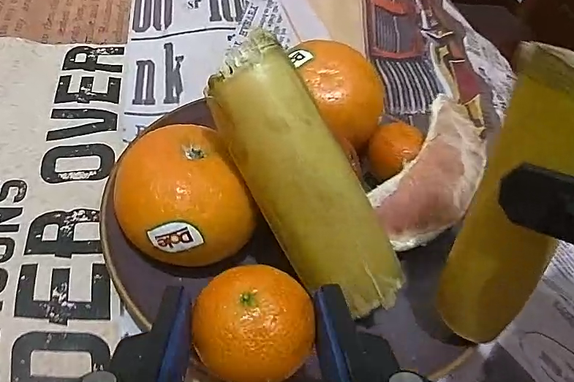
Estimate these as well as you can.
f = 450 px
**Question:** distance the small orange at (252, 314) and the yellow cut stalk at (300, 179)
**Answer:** 6.2 cm

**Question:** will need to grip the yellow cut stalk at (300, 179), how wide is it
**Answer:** 3.7 cm

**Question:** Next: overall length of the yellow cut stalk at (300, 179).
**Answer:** 10.7 cm

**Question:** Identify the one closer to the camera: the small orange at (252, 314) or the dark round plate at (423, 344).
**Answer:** The small orange

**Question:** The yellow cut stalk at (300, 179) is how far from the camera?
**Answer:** 15.7 cm

